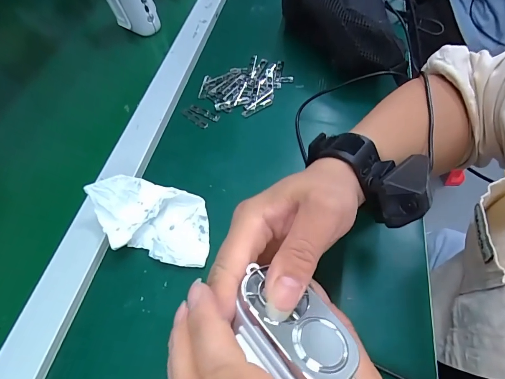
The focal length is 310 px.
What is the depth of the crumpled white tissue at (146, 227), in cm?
29.4
